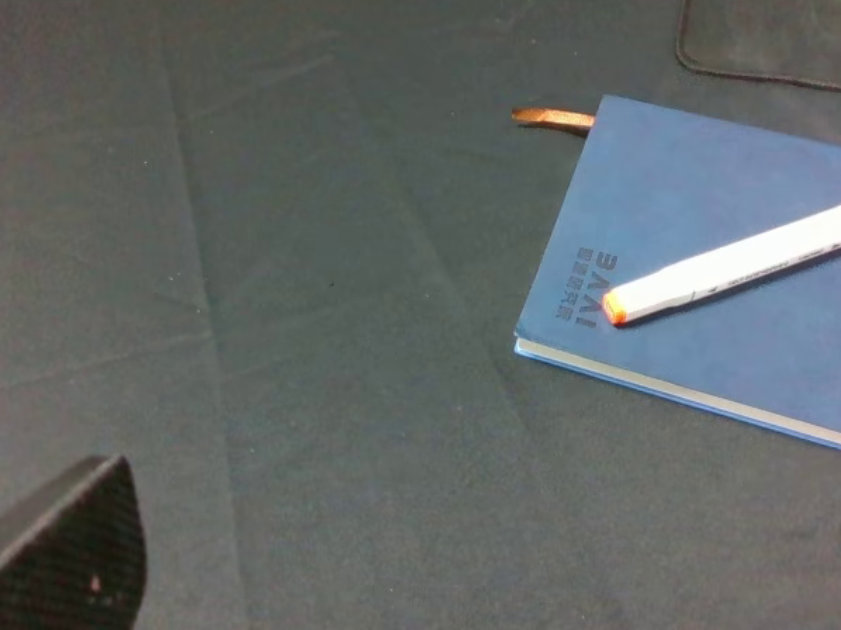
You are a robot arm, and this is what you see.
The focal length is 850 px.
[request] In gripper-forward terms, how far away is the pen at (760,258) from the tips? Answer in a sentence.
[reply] It's 257 millimetres.
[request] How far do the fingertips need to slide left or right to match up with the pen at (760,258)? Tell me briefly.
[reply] About 134 millimetres to the right.
